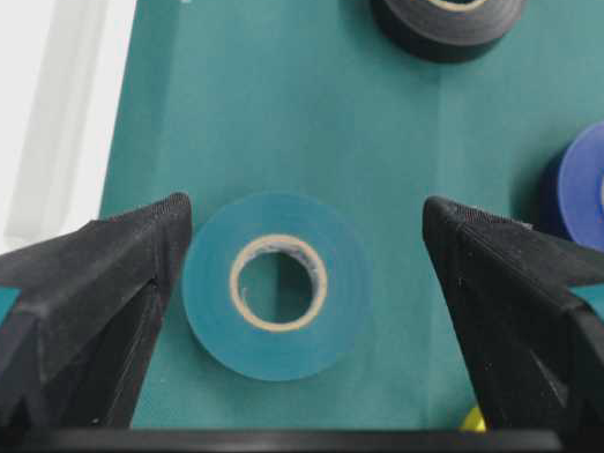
estimated width of the blue roll at (265, 223): 2.8 in
